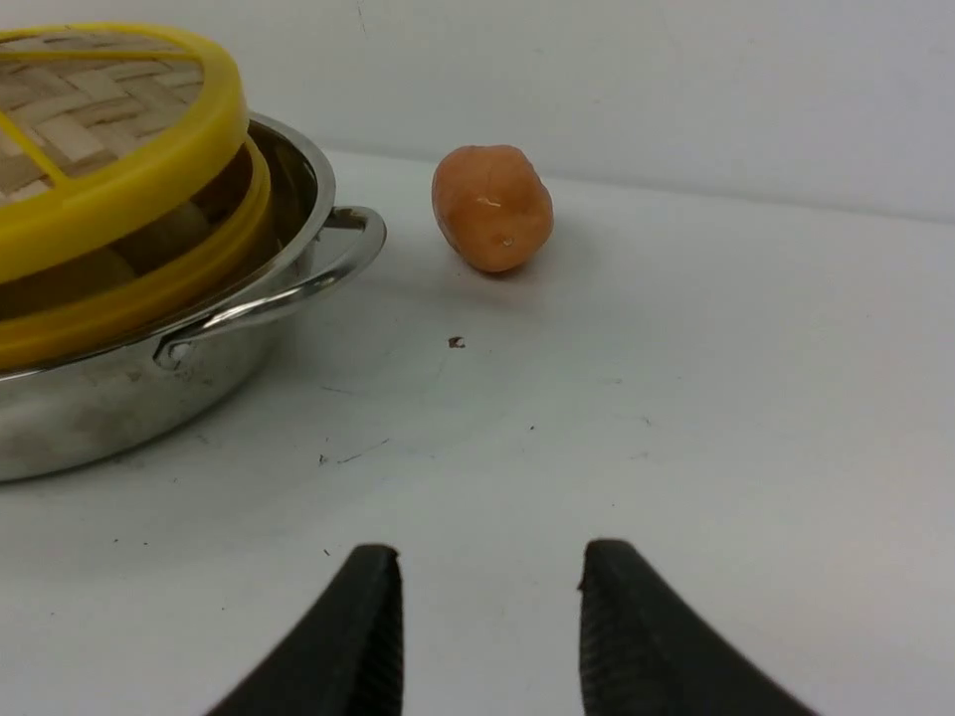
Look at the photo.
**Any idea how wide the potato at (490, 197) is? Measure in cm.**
5.2 centimetres

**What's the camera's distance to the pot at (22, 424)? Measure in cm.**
29.5 centimetres

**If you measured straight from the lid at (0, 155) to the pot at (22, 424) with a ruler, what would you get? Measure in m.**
0.089 metres

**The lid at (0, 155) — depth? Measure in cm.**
29.9 centimetres

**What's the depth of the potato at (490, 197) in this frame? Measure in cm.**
40.9 centimetres

